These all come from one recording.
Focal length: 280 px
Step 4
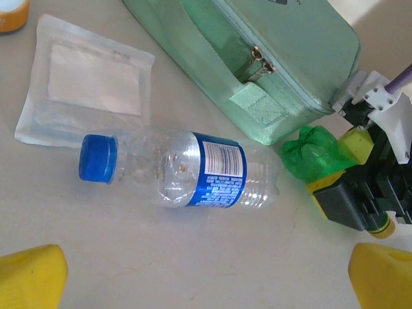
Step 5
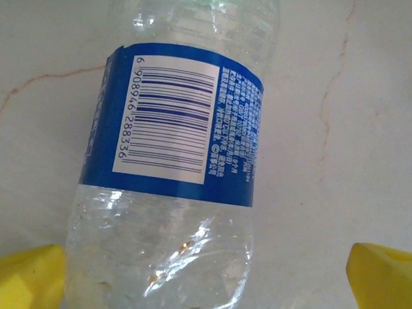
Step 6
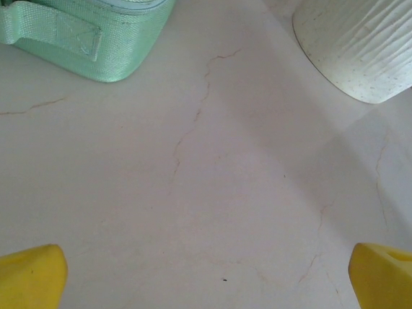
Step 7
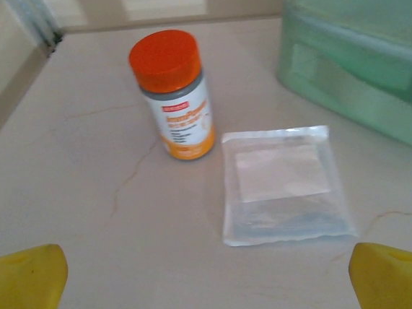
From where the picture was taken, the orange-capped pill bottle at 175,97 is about 20 cm away.
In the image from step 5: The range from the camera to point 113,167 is 7 cm.
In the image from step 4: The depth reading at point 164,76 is 29 cm.
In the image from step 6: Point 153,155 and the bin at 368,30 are 32 cm apart.
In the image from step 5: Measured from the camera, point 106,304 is 7 cm away.
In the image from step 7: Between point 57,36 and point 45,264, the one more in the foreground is point 45,264.
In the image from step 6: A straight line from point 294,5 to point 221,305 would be 49 cm long.
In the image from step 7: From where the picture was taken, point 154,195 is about 26 cm away.
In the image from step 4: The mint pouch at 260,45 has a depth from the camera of 24 cm.
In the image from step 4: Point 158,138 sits 19 cm from the camera.
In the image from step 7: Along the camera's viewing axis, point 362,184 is 24 cm out.
